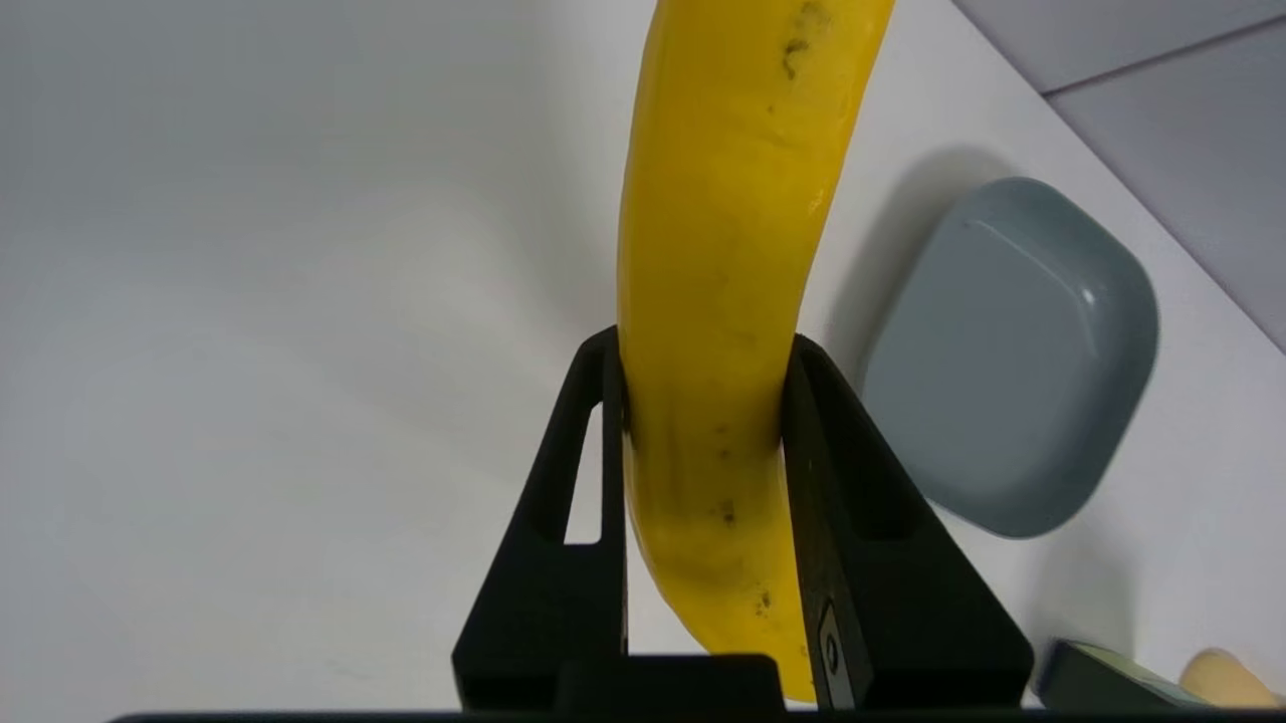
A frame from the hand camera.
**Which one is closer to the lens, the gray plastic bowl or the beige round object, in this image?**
the gray plastic bowl

